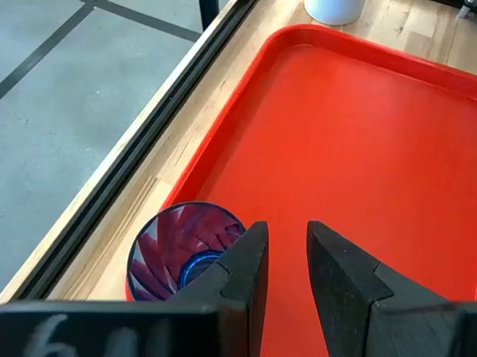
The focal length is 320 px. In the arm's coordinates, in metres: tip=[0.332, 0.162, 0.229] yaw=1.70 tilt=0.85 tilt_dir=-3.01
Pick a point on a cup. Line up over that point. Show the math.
Cup: at (185, 249)
Where the gripper would land: (275, 315)
Offset right in the picture ≈ -0.073 m
Offset up in the picture ≈ 0.041 m
Picture right, in the arm's axes = (cos(yaw), sin(yaw)) = (cos(1.70), sin(1.70)) = (-0.129, 0.992)
Picture up, in the arm's axes = (-sin(yaw), cos(yaw)) = (-0.992, -0.129)
Move = offset right × picture right + offset up × picture up = -0.073 × (-0.129, 0.992) + 0.041 × (-0.992, -0.129) = (-0.031, -0.078) m
Goal = tip + move = (0.332, 0.162) + (-0.031, -0.078) = (0.301, 0.084) m
Length of the move = √((-0.031)² + (-0.078)²) = 0.084 m
Lined up before moving (within 0.02 m)? 0.084 ≥ 0.02, so no
